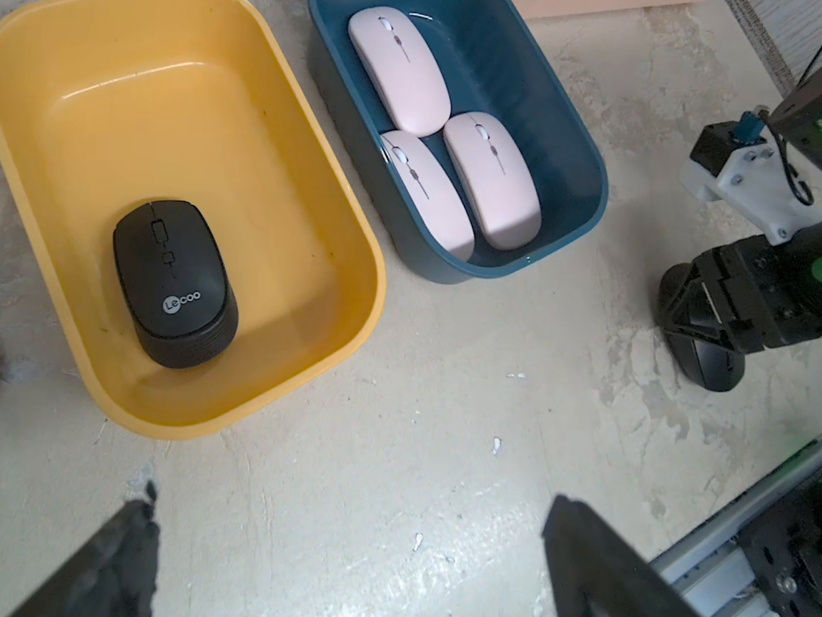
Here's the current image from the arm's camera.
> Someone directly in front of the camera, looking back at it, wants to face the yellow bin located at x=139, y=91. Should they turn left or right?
right
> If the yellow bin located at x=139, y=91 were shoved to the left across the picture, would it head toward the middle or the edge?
the edge
